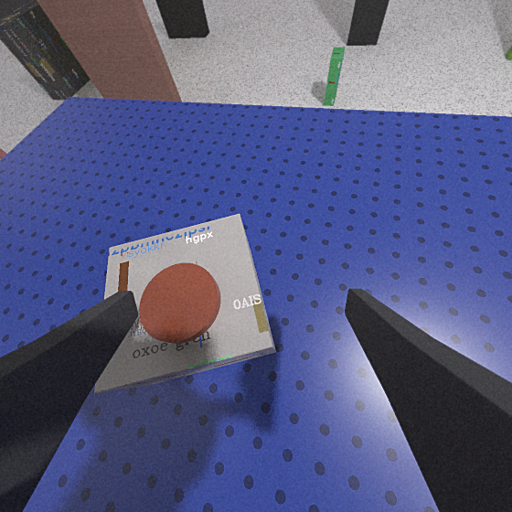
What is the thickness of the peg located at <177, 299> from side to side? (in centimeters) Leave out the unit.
5
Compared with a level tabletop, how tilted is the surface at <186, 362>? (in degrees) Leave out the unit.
1
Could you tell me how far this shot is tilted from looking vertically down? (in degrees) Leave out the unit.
27
